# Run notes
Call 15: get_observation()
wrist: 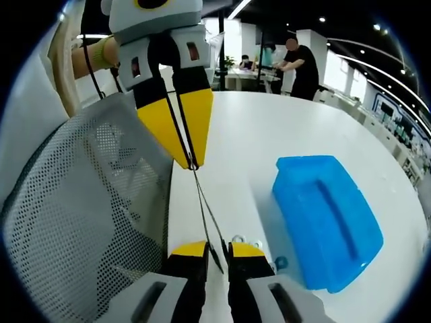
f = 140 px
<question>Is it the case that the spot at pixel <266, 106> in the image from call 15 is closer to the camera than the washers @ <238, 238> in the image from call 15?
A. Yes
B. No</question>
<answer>B</answer>
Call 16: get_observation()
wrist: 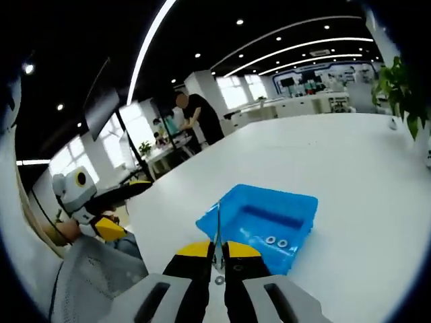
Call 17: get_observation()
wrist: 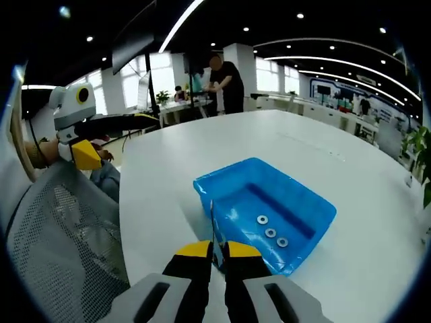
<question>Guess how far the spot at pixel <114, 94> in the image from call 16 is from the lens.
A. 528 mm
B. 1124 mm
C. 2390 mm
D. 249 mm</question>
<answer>A</answer>
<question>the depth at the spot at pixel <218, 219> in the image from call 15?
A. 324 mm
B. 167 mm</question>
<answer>B</answer>
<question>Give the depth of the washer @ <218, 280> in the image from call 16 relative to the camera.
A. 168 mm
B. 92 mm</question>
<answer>A</answer>
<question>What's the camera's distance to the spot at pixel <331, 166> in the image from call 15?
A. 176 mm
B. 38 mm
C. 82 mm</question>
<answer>A</answer>
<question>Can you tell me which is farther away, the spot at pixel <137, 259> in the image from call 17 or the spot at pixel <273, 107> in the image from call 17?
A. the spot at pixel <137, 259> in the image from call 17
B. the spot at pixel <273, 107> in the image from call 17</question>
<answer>B</answer>
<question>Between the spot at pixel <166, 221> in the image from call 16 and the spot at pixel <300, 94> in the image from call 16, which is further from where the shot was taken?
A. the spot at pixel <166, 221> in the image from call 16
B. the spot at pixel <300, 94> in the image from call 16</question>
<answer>B</answer>
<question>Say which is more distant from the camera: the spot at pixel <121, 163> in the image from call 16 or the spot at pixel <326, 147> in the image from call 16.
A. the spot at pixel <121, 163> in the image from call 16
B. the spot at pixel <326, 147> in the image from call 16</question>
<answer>A</answer>
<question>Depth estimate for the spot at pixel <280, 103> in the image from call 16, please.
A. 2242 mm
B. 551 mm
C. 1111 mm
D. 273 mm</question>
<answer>A</answer>
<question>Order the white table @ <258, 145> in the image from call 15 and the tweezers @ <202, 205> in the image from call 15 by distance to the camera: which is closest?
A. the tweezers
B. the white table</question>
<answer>A</answer>
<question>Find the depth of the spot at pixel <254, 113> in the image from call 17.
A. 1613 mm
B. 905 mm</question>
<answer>B</answer>
